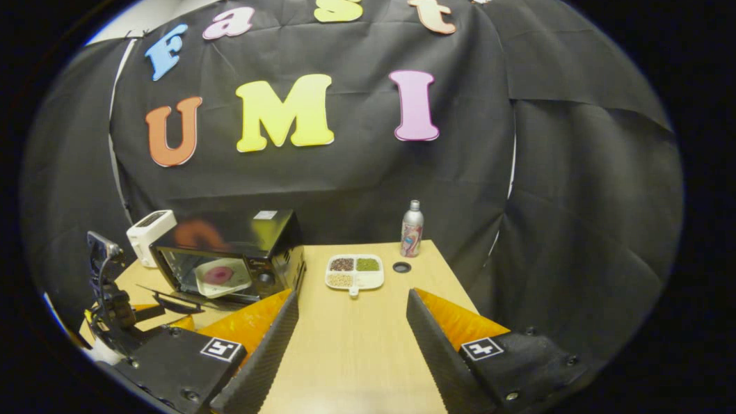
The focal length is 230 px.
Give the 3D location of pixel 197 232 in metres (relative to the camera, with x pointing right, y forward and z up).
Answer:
(-0.413, 0.423, -0.073)

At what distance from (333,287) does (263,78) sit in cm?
80.3

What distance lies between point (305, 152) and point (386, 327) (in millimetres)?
638

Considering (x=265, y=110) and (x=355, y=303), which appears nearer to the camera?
(x=355, y=303)

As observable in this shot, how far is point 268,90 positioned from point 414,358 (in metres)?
0.949

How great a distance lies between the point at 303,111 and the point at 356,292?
0.649m

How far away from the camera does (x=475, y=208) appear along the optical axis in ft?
2.758

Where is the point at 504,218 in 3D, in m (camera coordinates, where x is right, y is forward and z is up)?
(0.603, 0.843, -0.058)

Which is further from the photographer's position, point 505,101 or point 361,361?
point 505,101

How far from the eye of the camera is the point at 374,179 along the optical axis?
77.0cm

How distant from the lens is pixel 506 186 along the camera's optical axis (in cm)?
81.3

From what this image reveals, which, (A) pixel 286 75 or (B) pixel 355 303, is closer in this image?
(B) pixel 355 303

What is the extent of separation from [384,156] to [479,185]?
0.408 metres

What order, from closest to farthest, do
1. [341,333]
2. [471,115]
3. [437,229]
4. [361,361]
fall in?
[361,361] < [341,333] < [471,115] < [437,229]

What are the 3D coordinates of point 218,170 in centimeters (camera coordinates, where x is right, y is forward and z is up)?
(-54.7, 67.7, 15.7)

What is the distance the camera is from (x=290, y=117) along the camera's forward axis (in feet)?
2.185

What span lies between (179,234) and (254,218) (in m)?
0.217

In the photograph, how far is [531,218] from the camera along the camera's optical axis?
26.84 inches

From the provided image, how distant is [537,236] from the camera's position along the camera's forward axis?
2.117 ft

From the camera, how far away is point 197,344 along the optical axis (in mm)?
53

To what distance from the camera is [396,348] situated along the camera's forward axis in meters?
0.345

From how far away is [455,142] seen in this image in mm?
744

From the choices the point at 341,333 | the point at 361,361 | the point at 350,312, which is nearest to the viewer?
the point at 361,361
